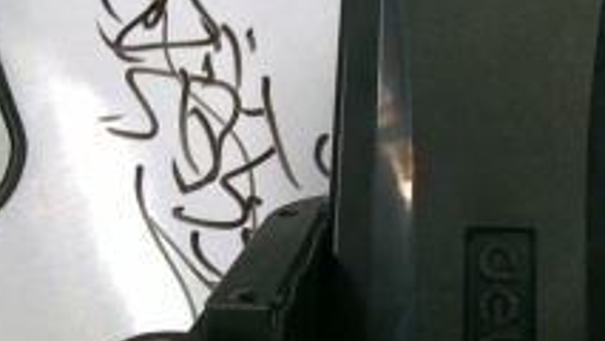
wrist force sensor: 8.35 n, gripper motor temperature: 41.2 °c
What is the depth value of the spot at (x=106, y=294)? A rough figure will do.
From where the picture was taken, the spot at (x=106, y=294) is about 0.15 meters away.
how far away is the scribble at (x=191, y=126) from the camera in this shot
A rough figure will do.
Seen from the camera, the scribble at (x=191, y=126) lies at a depth of 0.16 meters.
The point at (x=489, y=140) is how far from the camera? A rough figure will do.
Along the camera's viewing axis, the point at (x=489, y=140) is 0.08 meters out.
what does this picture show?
a white, shiny surface with dark squiggly marks on it, partly blocked by a big dark object with lettering on the right.
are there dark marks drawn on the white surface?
yes, there are dark handwritten-looking marks on it.
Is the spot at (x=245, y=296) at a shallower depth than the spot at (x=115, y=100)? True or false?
true
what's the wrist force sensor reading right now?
8.35 n
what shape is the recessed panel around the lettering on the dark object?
rectangular
